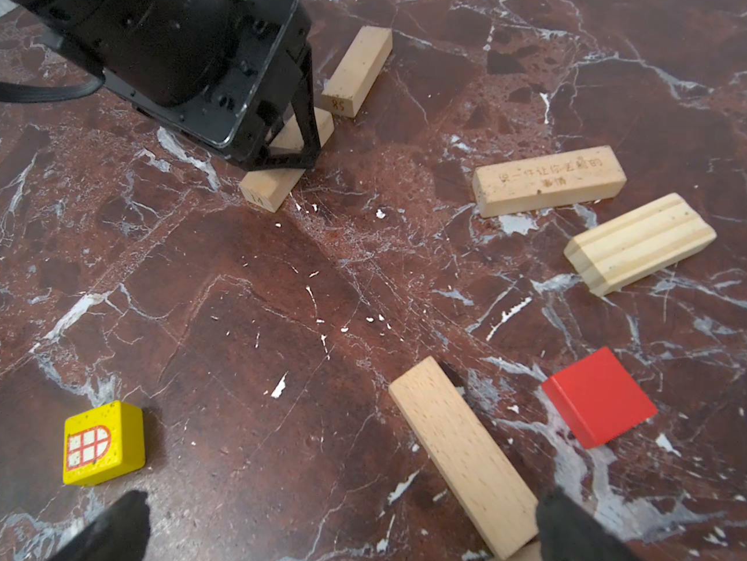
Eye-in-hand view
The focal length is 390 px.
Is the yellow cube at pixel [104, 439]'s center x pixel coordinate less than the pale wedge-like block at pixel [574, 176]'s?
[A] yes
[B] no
A
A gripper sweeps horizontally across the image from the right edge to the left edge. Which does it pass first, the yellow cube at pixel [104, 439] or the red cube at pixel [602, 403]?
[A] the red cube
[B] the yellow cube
A
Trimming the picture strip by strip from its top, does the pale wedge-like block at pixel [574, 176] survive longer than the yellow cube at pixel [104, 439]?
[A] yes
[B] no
B
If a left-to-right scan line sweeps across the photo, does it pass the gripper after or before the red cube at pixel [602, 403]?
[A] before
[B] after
A
